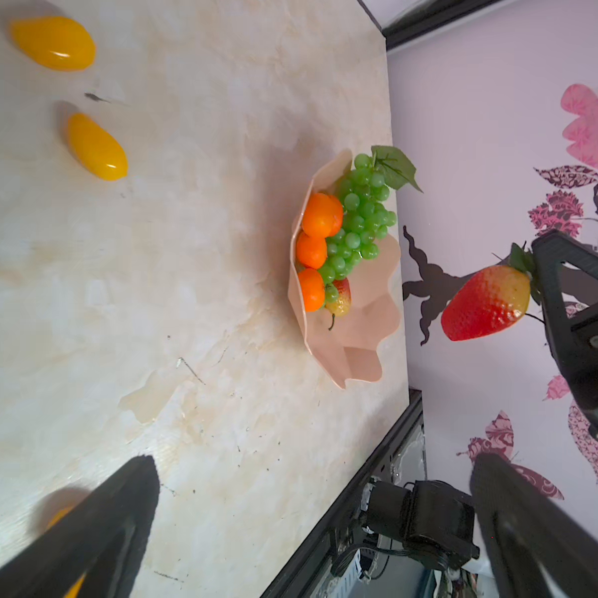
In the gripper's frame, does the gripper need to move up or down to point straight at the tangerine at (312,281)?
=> Down.
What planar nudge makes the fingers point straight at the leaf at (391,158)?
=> 9 cm right / 4 cm up.
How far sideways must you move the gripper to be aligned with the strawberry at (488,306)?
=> 11 cm right.
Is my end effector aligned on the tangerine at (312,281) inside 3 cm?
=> No.
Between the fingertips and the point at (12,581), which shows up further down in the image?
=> The point at (12,581).
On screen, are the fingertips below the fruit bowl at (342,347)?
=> Yes.
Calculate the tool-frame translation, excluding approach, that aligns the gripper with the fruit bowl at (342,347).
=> 4 cm right / 16 cm down.
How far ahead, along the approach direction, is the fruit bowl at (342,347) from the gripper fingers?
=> Approx. 28 cm.
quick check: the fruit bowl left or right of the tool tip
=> Right.
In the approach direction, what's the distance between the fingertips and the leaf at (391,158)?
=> Approx. 34 cm.
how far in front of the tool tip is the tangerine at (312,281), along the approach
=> Approx. 25 cm.
